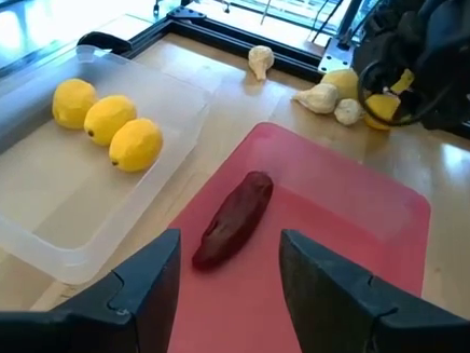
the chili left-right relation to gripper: right
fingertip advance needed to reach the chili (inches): 8
